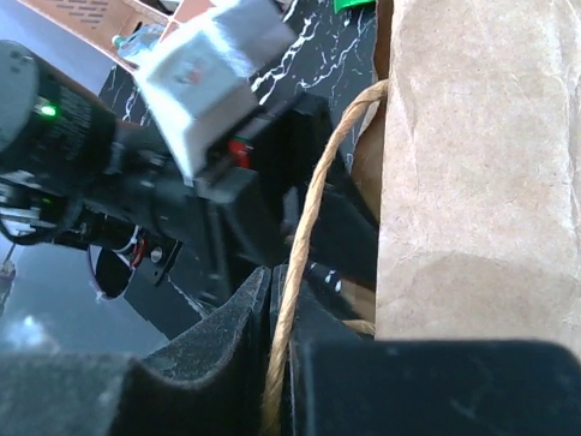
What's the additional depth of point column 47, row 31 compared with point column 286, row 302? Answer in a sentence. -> Point column 47, row 31 is 64.0 cm farther back.
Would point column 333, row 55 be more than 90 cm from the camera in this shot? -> No
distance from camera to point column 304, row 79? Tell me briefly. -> Estimated at 53.0 cm.
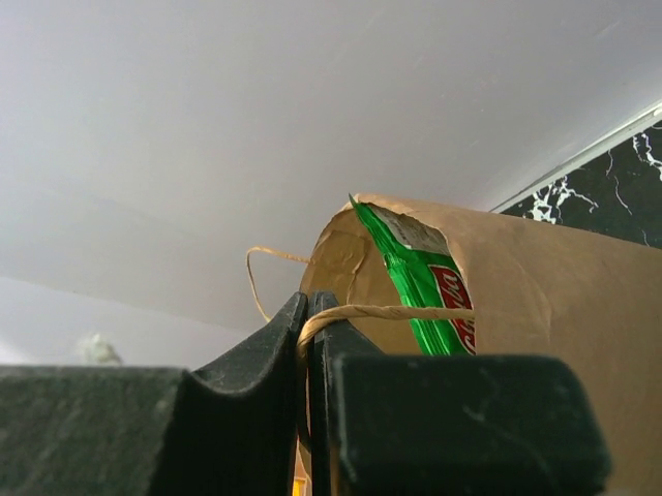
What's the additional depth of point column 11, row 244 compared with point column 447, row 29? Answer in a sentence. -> Point column 11, row 244 is 41.8 cm farther back.
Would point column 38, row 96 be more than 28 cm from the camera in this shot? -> Yes
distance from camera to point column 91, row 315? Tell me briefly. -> Estimated at 98.6 cm.
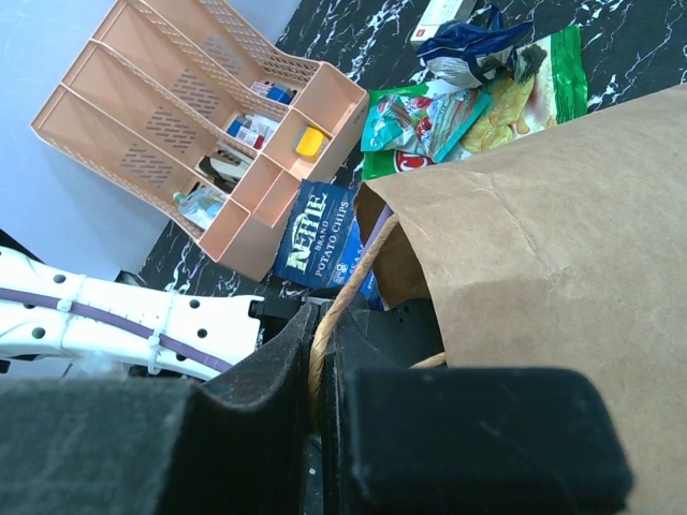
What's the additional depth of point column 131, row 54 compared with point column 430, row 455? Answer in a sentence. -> Point column 131, row 54 is 63.4 cm farther back.
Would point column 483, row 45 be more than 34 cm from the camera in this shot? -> Yes
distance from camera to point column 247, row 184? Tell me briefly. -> Estimated at 61.2 cm.
